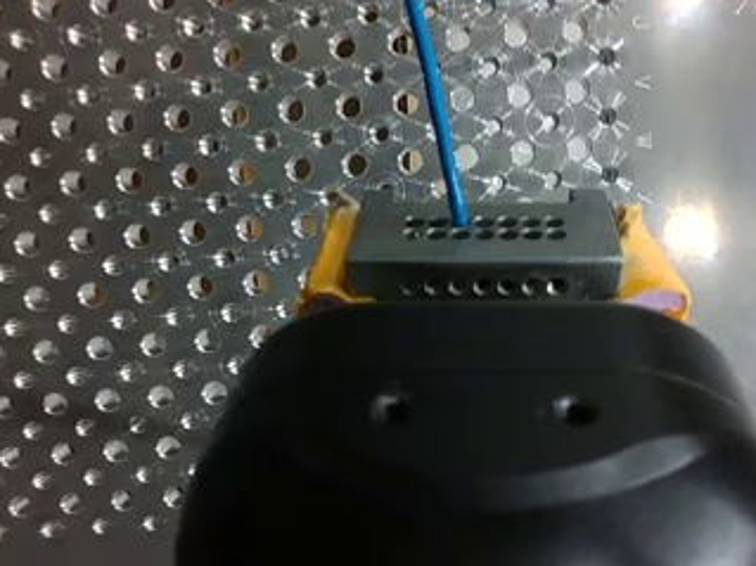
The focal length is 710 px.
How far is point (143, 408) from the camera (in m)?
0.27
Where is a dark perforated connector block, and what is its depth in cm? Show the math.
Location: (536, 252)
Opposite edges: (351, 246), (616, 243)
Apparent size = √((616 − 351)² + (246 − 243)²) = 265 px
Physical size ≈ 4.6 cm
Depth = focal length × physical size / apparent size = 710 × 4.6 / 265 = 12.3 cm
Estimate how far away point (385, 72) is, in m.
0.25
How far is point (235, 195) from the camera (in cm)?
25.4
